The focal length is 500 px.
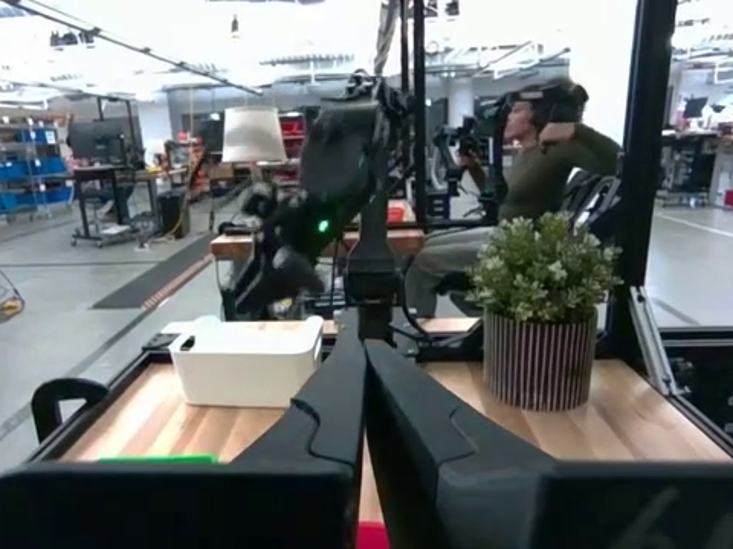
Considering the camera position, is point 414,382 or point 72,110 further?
point 72,110

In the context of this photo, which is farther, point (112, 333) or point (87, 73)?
point (87, 73)

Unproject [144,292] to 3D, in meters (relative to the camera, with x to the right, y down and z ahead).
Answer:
(-1.934, 0.154, 4.142)

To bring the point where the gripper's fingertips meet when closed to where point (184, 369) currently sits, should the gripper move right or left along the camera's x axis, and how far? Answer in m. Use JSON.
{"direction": "left", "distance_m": 0.241}

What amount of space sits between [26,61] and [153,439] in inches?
232.18

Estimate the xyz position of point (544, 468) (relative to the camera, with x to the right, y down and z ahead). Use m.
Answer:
(0.014, 0.016, 0.041)

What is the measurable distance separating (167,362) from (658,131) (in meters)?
0.787

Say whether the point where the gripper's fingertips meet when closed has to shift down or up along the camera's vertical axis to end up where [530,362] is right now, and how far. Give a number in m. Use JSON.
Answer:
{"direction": "down", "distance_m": 0.086}

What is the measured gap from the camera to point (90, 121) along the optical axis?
5143 mm

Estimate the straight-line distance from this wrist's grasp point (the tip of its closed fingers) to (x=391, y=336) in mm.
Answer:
674

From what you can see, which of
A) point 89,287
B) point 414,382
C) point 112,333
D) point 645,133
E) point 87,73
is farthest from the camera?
point 87,73

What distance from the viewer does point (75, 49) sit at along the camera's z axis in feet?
16.046

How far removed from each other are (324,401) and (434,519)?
0.022 metres

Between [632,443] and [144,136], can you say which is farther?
[144,136]

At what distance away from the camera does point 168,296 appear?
398.3 centimetres

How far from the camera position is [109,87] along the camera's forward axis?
16.736 ft

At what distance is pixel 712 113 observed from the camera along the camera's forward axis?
510.8 cm

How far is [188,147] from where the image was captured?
5381 millimetres

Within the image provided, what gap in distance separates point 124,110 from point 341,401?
6057 mm

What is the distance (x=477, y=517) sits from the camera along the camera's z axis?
5.2cm

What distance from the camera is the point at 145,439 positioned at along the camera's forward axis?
1.877 feet

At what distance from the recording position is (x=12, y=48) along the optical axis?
15.581 ft

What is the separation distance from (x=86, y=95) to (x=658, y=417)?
19.550ft

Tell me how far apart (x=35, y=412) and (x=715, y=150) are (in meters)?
6.361

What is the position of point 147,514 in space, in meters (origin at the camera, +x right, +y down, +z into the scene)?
(-0.015, 0.017, 0.033)

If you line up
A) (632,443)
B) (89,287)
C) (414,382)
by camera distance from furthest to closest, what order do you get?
(89,287), (632,443), (414,382)

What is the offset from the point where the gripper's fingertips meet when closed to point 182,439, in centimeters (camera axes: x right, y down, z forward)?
(-22.1, 17.9, 46.2)
